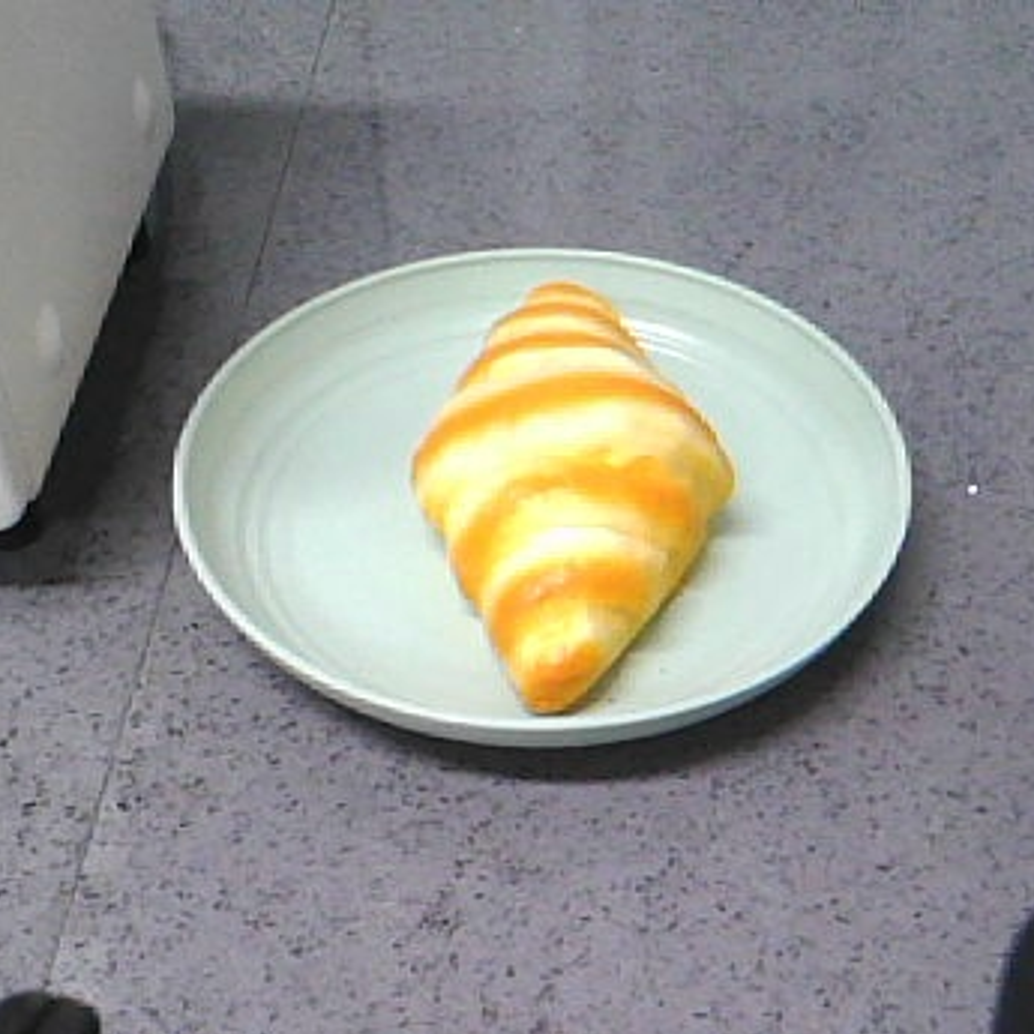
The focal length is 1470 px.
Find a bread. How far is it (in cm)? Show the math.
Pixel: (570, 478)
Edge pixels: (455, 391), (665, 600)
Size in pixels = √((665 − 455)² + (600 − 391)²) = 296 px
True size ≈ 8.0 cm
Depth = focal length × true size / size in pixels = 1470 × 8.0 / 296 = 39.7 cm
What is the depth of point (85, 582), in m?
0.405
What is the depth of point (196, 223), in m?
0.525
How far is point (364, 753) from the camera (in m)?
0.365
